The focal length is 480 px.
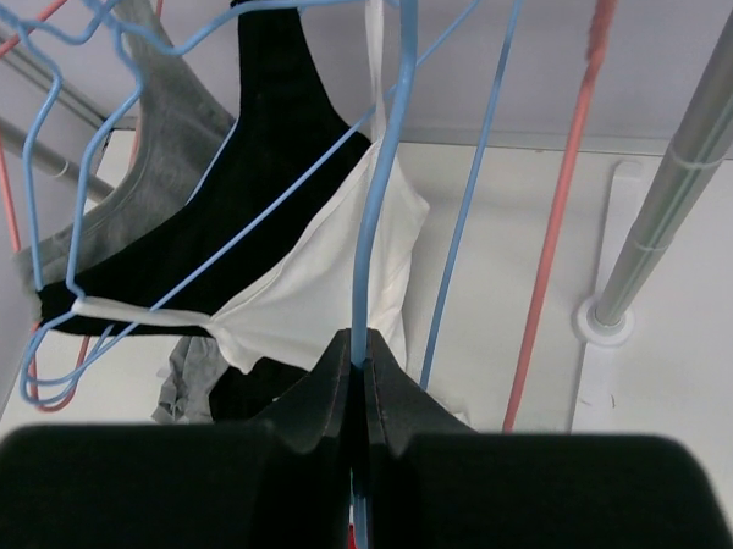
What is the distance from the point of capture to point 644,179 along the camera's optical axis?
55.0 centimetres

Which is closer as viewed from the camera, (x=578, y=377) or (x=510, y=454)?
(x=510, y=454)

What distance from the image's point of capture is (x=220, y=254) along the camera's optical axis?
37.4cm

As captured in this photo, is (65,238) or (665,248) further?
(65,238)

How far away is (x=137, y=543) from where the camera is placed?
0.029m

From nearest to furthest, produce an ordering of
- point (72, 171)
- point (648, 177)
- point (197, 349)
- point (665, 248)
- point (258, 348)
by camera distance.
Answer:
point (665, 248) → point (258, 348) → point (72, 171) → point (648, 177) → point (197, 349)

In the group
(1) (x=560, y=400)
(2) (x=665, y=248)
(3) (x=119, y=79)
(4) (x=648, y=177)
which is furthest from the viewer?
(3) (x=119, y=79)

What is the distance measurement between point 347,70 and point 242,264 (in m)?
0.308

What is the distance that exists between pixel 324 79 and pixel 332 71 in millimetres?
20

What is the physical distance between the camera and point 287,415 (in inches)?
3.17

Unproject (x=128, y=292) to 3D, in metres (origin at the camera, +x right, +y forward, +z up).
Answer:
(-0.160, 0.317, -0.012)

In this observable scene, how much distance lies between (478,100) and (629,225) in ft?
0.739

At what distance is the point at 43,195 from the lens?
0.779m

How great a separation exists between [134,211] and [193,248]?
6.6cm

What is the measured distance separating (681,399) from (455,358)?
22.8 centimetres

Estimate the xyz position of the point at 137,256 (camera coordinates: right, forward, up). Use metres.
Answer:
(-0.155, 0.320, 0.012)

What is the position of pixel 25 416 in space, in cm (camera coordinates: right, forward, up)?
(-50.4, 68.6, -21.0)

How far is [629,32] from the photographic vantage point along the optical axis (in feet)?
1.440

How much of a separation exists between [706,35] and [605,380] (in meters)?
0.329

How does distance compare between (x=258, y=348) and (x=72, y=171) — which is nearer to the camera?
(x=258, y=348)

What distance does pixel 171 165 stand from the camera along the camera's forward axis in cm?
41.5

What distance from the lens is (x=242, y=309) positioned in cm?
37.8

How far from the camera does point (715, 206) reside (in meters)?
0.522
